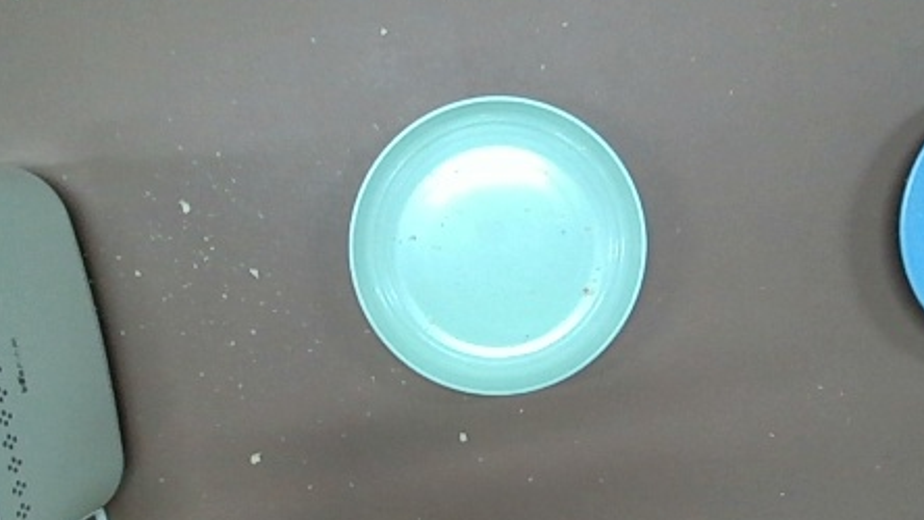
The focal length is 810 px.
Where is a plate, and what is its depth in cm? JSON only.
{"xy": [496, 242], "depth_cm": 55.3}
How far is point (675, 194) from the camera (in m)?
0.552
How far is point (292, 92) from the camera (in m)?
0.544
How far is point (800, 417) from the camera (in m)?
0.573
